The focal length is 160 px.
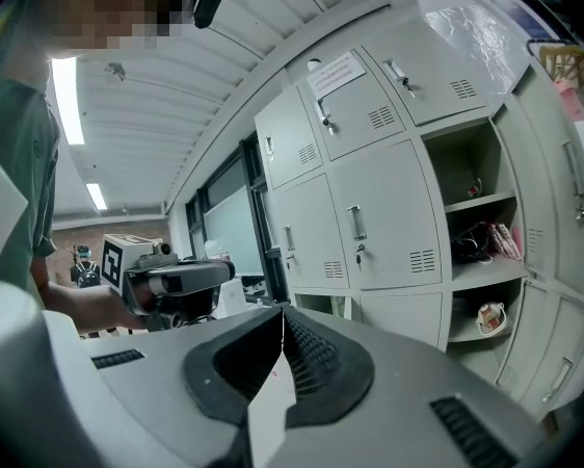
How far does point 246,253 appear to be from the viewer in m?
2.127

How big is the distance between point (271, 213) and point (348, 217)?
1.350m

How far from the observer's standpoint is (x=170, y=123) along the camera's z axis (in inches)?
54.40

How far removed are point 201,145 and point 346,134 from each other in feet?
7.618

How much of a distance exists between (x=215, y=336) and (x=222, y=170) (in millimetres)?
2756

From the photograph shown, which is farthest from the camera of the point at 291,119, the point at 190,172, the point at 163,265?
the point at 190,172

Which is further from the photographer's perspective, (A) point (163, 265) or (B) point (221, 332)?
(A) point (163, 265)

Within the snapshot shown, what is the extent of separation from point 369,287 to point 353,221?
224mm

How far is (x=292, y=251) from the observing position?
0.659 m

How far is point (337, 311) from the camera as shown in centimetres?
68.3

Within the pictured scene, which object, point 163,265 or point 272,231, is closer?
point 163,265

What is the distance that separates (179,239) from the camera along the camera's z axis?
321.6 cm

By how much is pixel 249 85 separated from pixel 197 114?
76.4 centimetres

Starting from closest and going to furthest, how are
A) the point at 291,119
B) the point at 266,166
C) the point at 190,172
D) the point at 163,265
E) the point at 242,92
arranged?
1. the point at 163,265
2. the point at 291,119
3. the point at 266,166
4. the point at 242,92
5. the point at 190,172

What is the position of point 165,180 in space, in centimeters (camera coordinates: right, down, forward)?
(-260.2, -110.4, 259.6)

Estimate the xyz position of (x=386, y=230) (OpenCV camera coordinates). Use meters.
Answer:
(0.280, -0.010, 0.432)

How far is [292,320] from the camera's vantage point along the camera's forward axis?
0.316 ft

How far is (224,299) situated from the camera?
148.2cm

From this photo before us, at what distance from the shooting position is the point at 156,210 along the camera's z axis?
3.440 metres

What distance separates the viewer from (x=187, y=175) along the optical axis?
2398 mm

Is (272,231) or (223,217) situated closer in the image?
(272,231)

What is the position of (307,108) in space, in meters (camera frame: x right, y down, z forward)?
(0.066, -0.501, 0.529)

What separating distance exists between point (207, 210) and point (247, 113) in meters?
2.075
